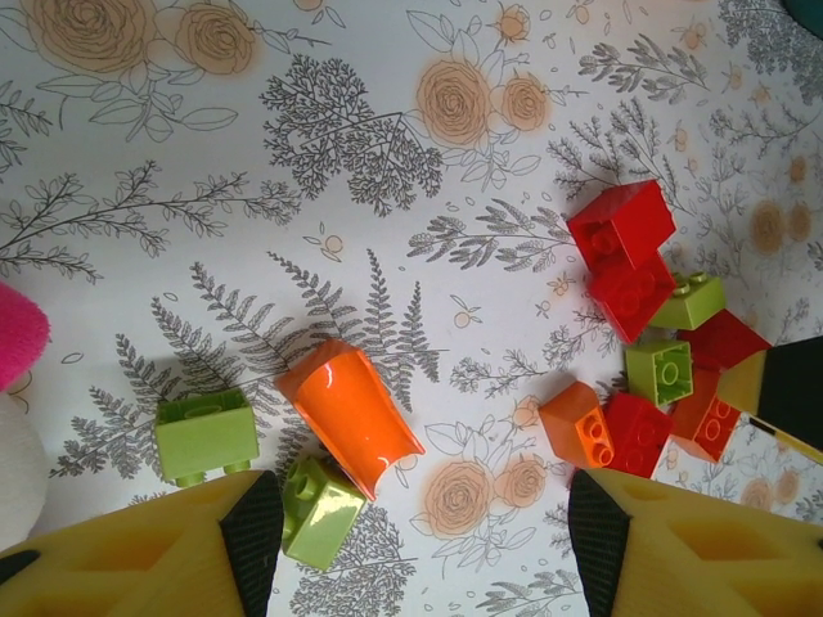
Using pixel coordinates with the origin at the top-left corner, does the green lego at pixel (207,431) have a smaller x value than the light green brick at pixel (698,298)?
yes
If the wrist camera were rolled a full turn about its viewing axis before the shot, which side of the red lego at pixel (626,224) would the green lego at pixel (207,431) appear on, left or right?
left
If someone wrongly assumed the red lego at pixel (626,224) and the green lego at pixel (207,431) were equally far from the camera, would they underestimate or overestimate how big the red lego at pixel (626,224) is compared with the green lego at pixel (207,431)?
underestimate
